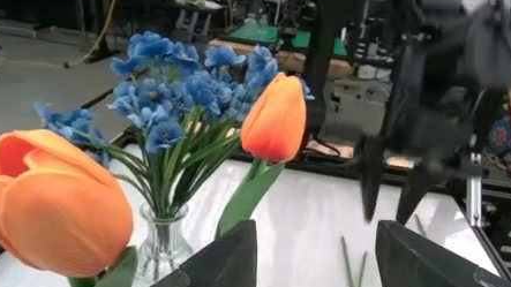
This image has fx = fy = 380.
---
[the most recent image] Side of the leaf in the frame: left.
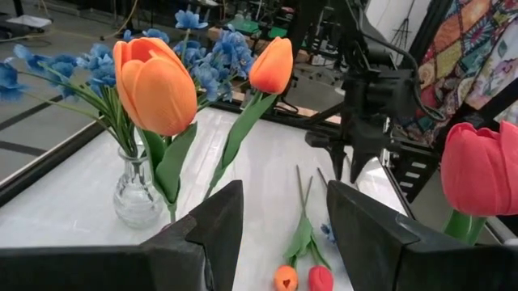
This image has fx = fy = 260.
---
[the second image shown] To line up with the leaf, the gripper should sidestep left.
